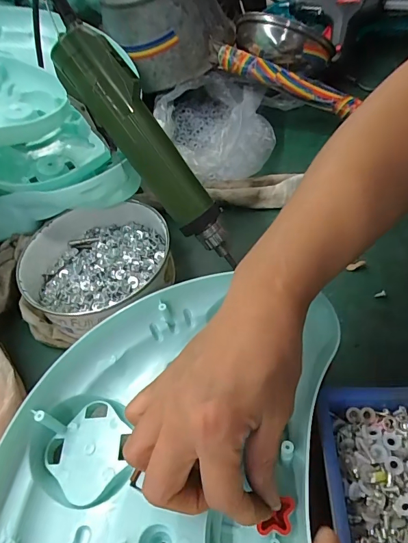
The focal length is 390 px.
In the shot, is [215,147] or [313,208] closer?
[313,208]

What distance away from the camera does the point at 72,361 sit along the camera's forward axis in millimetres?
287

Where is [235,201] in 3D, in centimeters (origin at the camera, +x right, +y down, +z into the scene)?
(3.4, -7.7, 43.0)

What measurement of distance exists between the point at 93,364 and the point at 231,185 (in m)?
0.253

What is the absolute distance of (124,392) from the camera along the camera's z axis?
293 mm

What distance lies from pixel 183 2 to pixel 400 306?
1.278ft

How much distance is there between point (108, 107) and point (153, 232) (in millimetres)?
124

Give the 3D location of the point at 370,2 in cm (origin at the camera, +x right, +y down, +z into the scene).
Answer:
(20.3, -33.0, 47.9)

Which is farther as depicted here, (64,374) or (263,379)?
(64,374)

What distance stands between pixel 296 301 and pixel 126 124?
0.208 m

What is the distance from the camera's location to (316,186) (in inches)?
9.91

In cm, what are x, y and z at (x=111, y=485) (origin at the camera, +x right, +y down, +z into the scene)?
(-5.9, 13.7, 25.0)

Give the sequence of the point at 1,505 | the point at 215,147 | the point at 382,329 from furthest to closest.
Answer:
the point at 215,147, the point at 382,329, the point at 1,505

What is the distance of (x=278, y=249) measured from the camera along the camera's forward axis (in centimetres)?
23.1

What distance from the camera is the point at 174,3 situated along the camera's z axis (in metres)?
0.416

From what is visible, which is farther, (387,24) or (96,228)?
(387,24)

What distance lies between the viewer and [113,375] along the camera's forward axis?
29.5 centimetres

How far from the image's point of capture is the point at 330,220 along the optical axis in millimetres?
239

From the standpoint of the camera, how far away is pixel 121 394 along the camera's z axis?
0.292m

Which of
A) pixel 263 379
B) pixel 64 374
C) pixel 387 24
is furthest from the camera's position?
pixel 387 24

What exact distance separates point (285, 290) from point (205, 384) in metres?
0.068

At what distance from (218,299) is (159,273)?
0.071m

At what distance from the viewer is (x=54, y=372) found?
281mm
